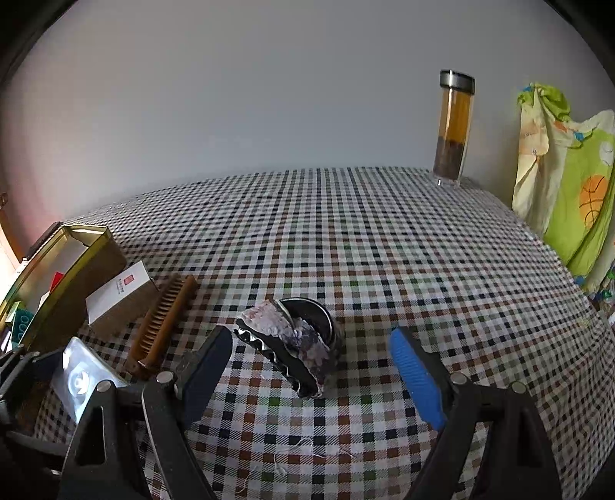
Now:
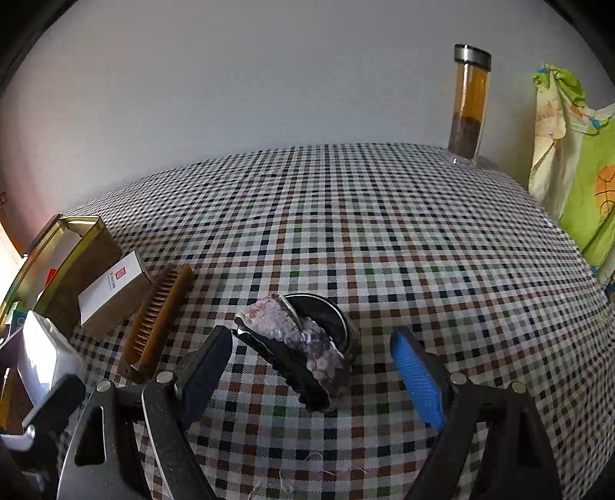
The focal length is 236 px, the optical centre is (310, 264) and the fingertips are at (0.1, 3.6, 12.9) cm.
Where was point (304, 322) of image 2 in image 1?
[296, 321]
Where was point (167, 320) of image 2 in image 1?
[172, 323]
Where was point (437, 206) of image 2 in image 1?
[419, 225]
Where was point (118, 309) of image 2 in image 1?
[126, 312]
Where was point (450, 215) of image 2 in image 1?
[431, 233]
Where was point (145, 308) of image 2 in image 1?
[152, 312]
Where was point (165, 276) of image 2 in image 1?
[171, 284]
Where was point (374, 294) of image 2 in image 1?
[357, 303]
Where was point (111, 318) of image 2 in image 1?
[118, 320]
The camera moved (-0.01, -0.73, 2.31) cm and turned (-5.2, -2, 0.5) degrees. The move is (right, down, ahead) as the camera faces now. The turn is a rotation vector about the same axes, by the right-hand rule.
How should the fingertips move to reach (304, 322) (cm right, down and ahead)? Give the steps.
In image 1: (296, 321)
Lens distortion: small
With the camera's turn undone = (296, 321) rotated by (5.2, 2, -0.5) degrees = (305, 299)
Parallax in y = 299 - 322 = -23 px
Pixels from centre = 299 - 264 = 35 px
Depth = (focal length * move down - pixels from centre * move ahead) / parallax = (236 * (-0.73) - 35 * 2.31) / (-23) = (-172.28 - 80.85) / (-23) = -253.13 / (-23) = 11.0 cm
Right of the camera = (x - centre x) * depth / focal length = (304 - 310) * 11.0 / 236 = -0.3 cm
Down from the camera = (y - centre y) * depth / focal length = (322 - 264) * 11.0 / 236 = 2.7 cm
Offset = (right, down, depth) - fingertips = (-0.3, 2.7, 11.0) - (0.1, 3.6, 12.9) = (-0.4, -0.9, -1.9) cm
Is that point where the fingertips would close? maybe
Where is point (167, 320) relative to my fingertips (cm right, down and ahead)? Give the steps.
In image 1: (172, 323)
Lens distortion: too large to triangulate
Estimated depth ~ 13.7 cm
Right of the camera ~ -9.8 cm
Down from the camera ~ 3.8 cm
Offset = (right, down, depth) - fingertips = (-9.8, 3.8, 13.7) - (0.1, 3.6, 12.9) = (-9.9, 0.2, 0.8) cm
Is that point where the fingertips would close? no
